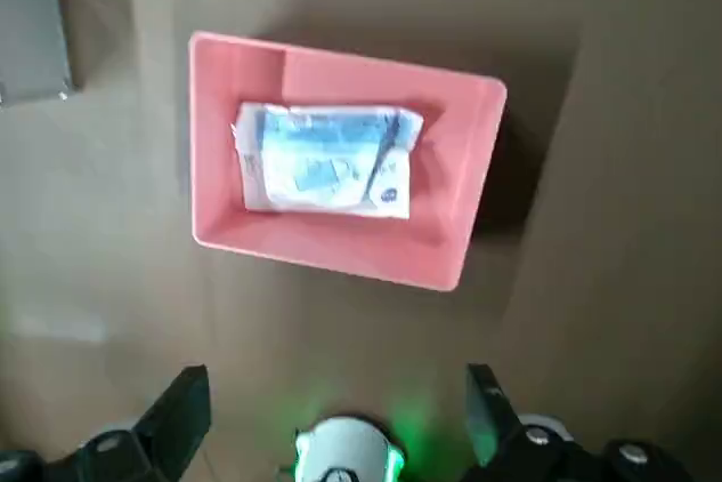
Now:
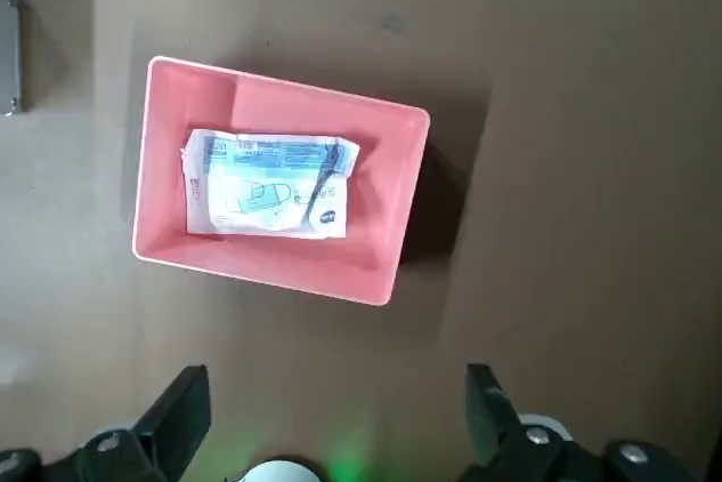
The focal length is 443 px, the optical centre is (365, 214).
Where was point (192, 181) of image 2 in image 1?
[246, 157]
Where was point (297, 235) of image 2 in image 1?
[357, 213]
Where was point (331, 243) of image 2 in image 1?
[393, 223]
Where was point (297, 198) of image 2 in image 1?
[355, 174]
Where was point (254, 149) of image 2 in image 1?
[308, 123]
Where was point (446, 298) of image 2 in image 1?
[516, 274]
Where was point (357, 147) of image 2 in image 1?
[420, 119]
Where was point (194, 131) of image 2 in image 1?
[244, 106]
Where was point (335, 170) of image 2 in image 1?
[396, 143]
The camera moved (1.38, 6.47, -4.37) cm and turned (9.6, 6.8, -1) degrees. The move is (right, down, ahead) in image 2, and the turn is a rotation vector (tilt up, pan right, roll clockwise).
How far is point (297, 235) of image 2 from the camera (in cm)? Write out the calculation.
Same point in image 1: (357, 213)
Lens distortion: small
Corrected for the turn = (357, 213) rotated by (-9.6, -6.8, 1) degrees = (303, 288)
Shift in y = 288 − 235 = 53 px
Pixels from centre = 288 − 214 = 74 px
Depth = (focal length × move down − pixels from centre × move ahead) ÷ shift = (443 × 6.47 − 74 × (-4.37)) ÷ 53 = (2866.21 − (-323.38)) ÷ 53 = 3189.59 ÷ 53 = 60.2 cm
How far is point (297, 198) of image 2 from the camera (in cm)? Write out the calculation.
Same point in image 1: (355, 174)
Lens distortion: small
Corrected for the turn = (355, 174) rotated by (-9.6, -6.8, 1) degrees = (302, 248)
Shift in y = 248 − 198 = 50 px
Pixels from centre = 248 − 214 = 34 px
Depth = (focal length × move down − pixels from centre × move ahead) ÷ shift = (443 × 6.47 − 34 × (-4.37)) ÷ 50 = (2866.21 − (-148.58)) ÷ 50 = 3014.79 ÷ 50 = 60.3 cm
